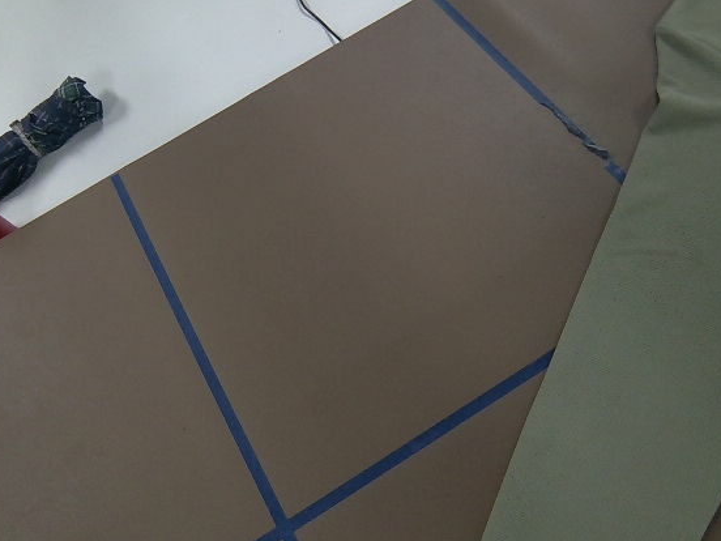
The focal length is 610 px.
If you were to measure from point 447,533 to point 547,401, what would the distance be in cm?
12.6

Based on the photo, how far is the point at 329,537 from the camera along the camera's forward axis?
1.516ft

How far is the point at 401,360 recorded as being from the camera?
50.9 centimetres

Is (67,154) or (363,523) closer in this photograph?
(363,523)

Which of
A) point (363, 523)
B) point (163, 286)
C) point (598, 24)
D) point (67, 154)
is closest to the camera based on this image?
point (363, 523)

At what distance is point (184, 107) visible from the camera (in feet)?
2.598

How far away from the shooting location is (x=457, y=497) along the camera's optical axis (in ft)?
1.514

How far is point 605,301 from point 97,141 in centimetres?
65.0

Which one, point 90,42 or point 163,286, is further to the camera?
point 90,42

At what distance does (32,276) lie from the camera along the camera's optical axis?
59.4 cm

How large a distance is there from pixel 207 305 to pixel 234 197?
113 millimetres

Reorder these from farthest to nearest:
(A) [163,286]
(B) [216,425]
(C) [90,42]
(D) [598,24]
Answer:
(C) [90,42] → (D) [598,24] → (A) [163,286] → (B) [216,425]

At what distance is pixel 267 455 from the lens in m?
0.493

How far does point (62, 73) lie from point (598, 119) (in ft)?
2.364

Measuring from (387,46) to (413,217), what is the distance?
8.26 inches

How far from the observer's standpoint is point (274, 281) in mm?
555

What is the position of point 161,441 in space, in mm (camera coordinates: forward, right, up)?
(509, -168, -144)

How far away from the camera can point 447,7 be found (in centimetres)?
65.8

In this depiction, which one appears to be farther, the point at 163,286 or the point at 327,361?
the point at 163,286

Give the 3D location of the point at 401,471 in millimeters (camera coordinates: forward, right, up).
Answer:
(474, 32, -155)

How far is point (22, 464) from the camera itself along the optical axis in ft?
1.697

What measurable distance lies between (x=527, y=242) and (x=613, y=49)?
0.757ft

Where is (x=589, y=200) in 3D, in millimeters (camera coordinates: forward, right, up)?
(543, 202, 62)
